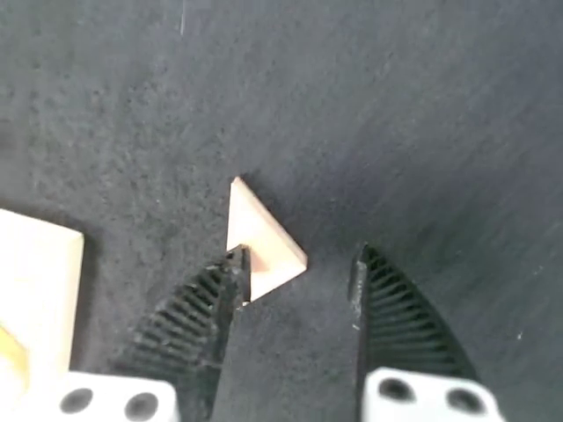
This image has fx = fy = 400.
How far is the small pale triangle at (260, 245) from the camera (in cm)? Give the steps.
Physical size: about 3.3 cm
Endpoints: (229, 192), (282, 283)
Size in pixels = sqrt((282 - 229)^2 + (283 - 192)^2) = 105 px
Distance = focal length * physical size / size in pixels = 400 * 3.3 / 105 = 12.6 cm
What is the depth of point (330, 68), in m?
0.104
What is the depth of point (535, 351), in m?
0.141
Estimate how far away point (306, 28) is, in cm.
10.0
